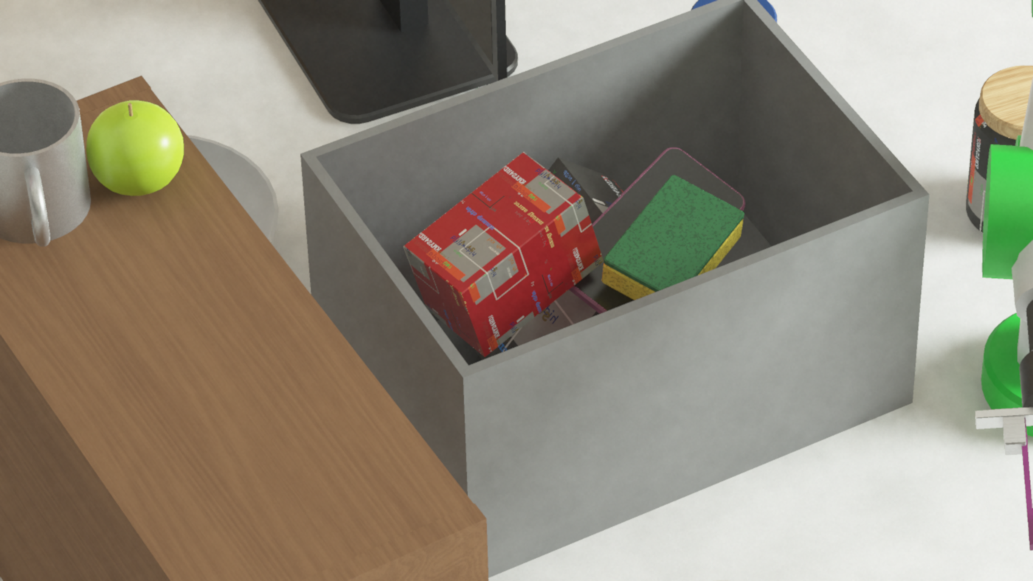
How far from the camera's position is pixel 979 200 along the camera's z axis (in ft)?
10.052

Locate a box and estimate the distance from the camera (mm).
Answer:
[504,254], 2766 mm

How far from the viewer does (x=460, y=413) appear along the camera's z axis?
271.8cm

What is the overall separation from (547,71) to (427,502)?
550 millimetres

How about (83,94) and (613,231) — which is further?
(83,94)

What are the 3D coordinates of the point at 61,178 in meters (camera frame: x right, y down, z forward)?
(-0.304, -0.075, 2.595)

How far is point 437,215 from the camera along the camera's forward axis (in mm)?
2950

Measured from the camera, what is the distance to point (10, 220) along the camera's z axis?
2611mm

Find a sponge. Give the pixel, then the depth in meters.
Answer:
(672, 240), 2.824 meters

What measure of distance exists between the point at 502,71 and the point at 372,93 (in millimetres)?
221

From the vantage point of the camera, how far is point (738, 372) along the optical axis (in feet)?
9.289

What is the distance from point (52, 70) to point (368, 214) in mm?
454

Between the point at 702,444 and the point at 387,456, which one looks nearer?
the point at 387,456

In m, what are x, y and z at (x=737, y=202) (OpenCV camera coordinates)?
(0.165, -0.066, 2.905)

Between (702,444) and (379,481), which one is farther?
(702,444)

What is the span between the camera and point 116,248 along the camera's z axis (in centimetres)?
261.9

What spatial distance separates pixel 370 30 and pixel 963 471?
0.678 m

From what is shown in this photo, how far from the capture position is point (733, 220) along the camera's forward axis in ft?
9.310

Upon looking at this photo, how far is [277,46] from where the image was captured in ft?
10.708
